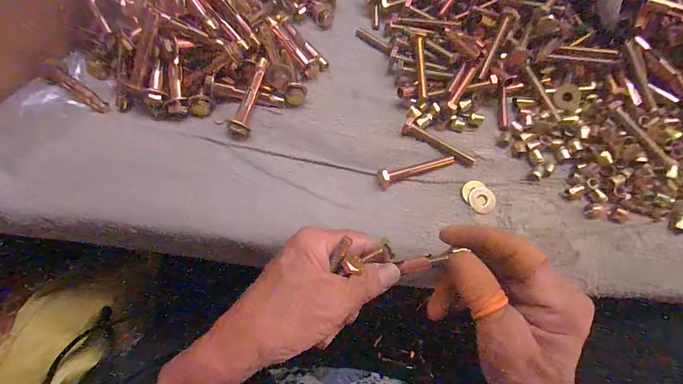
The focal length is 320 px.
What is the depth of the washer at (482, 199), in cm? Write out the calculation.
Endpoints: (468, 200), (496, 200)
True size ~ 2.2 cm
Size in the image = 496 - 468 = 28 px
Depth = focal length * true size / size in the image = 320 * 2.2 / 28 = 25.1 cm
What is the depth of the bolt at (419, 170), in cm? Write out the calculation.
Endpoints: (378, 185), (453, 157)
True size ~ 6.3 cm
Size in the image = sqrt((453 - 378)**2 + (185 - 157)**2) = 80 px
Depth = focal length * true size / size in the image = 320 * 6.3 / 80 = 25.2 cm
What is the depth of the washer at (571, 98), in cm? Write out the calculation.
Endpoints: (553, 97), (580, 97)
True size ~ 2.4 cm
Size in the image = 580 - 553 = 27 px
Depth = focal length * true size / size in the image = 320 * 2.4 / 27 = 28.4 cm
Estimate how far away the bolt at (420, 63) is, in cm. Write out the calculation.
Endpoints: (418, 33), (423, 100)
True size ~ 5.7 cm
Size in the image = sqrt((423 - 418)**2 + (100 - 33)**2) = 67 px
Depth = focal length * true size / size in the image = 320 * 5.7 / 67 = 27.2 cm
